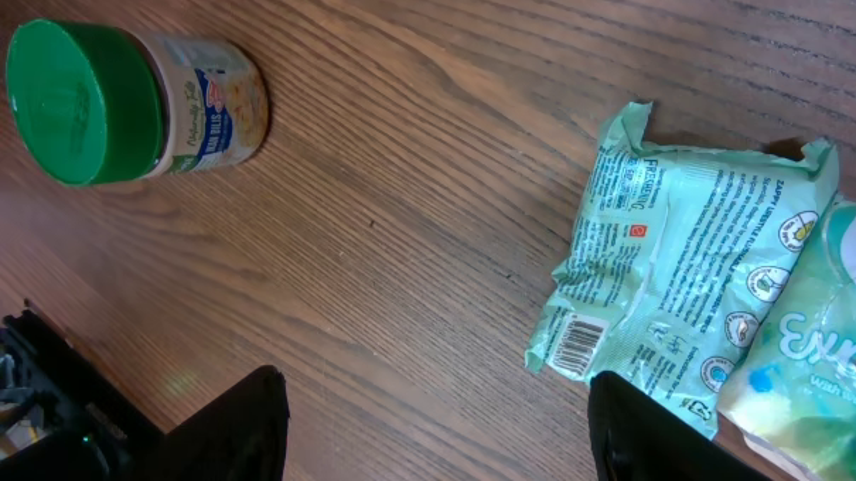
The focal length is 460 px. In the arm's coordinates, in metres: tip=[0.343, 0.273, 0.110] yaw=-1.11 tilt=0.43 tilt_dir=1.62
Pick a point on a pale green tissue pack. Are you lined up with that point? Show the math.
Pale green tissue pack: pixel (696, 219)
Spot straight below the gripper: (555, 242)
Error right in the image ≈ 0.050 m
Error up in the image ≈ 0.023 m
Image right, in the arm's axes = (cos(yaw), sin(yaw)) = (cos(-1.11), sin(-1.11)) = (0.445, -0.896)
Image up, in the arm's axes = (-sin(yaw), cos(yaw)) = (0.896, 0.445)
Move = error right · image right + error up · image up = 0.050 · (0.445, -0.896) + 0.023 · (0.896, 0.445) = (0.043, -0.035) m
Target = tip + move = (0.343, 0.273) + (0.043, -0.035) = (0.386, 0.238) m
Distance to move = √(0.043² + (-0.035)²) = 0.055 m
Lined up (within 0.02 m)? 0.055 ≥ 0.02, so no
